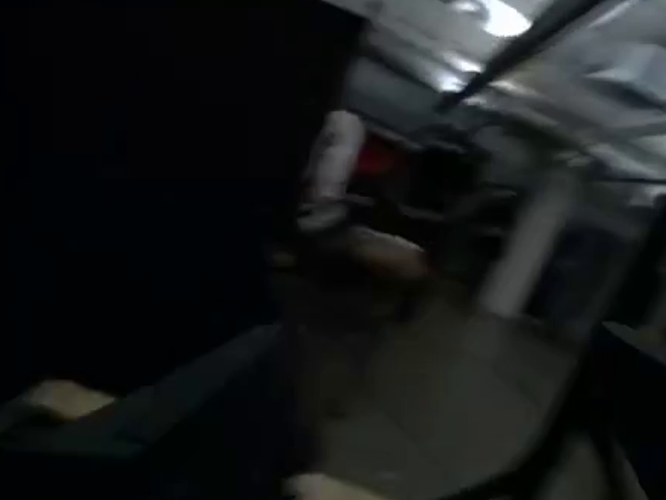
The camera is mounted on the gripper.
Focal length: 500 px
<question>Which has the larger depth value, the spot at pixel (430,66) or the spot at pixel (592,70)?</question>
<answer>the spot at pixel (430,66)</answer>
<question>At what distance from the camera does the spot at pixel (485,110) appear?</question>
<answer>5.38m</answer>
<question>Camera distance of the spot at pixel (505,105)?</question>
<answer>5.35m</answer>
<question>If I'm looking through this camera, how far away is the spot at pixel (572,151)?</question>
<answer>5.34m</answer>
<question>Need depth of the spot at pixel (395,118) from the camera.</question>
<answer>5.34m</answer>
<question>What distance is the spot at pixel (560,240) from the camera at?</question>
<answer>5.46m</answer>
